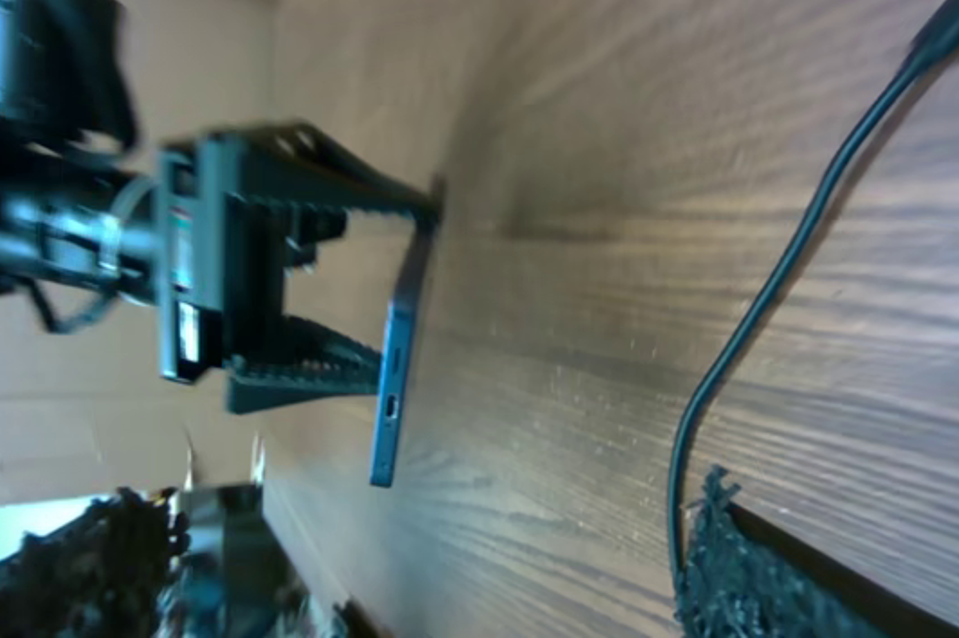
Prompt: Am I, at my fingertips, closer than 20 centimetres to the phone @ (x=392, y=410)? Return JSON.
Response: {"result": true}

